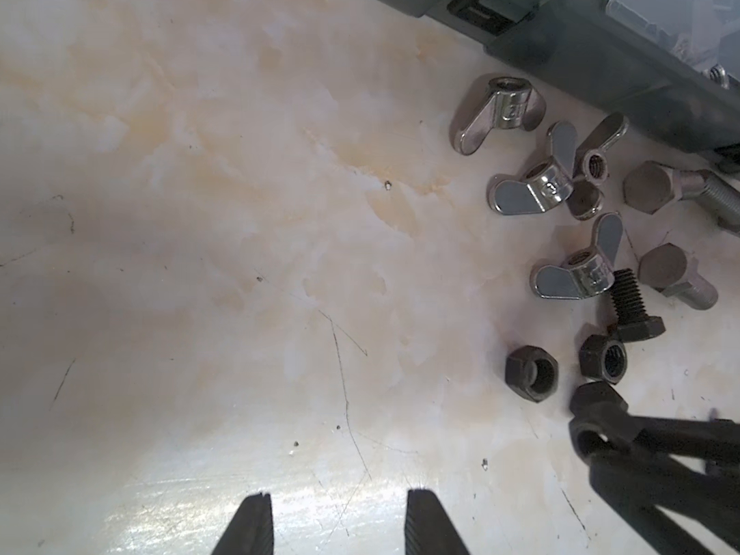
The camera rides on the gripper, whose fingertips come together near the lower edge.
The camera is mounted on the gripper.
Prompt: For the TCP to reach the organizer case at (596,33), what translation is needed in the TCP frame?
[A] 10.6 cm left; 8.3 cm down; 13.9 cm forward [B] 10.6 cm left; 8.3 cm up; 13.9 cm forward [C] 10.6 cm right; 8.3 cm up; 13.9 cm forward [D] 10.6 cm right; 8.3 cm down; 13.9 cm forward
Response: [C]

